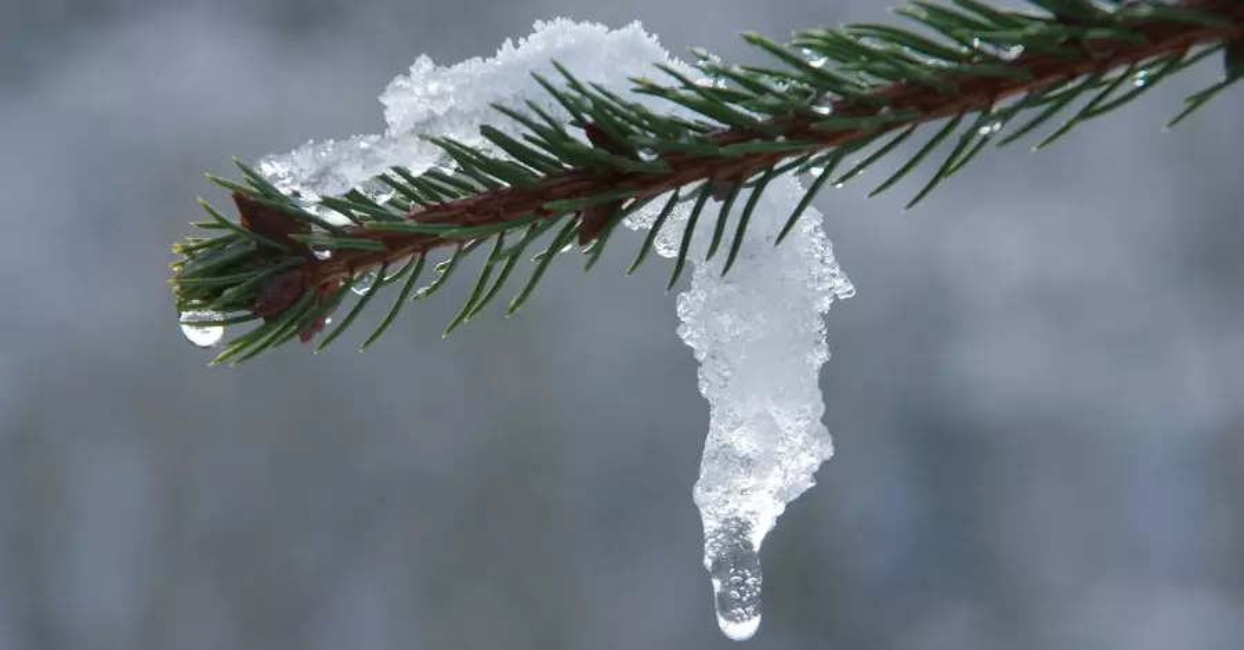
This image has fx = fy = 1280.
### Compute the depth of the spot at pixel <513, 221> in camera coordinates.
4.9 in

### Between the clump of ice on needles seen at <712, 314> and the spot at pixel <513, 221>, how far is it?
1.4 in

### Tell me which of the clump of ice on needles seen at <712, 314> and the spot at pixel <807, 125> sits nearer to the lens.
The spot at pixel <807, 125>

### Please tell me whether the spot at pixel <740, 439> or the spot at pixel <752, 79> is farther from the camera.
The spot at pixel <740, 439>

### How far is the spot at pixel <752, 79> to the spot at pixel <807, 125>?
0.3 in

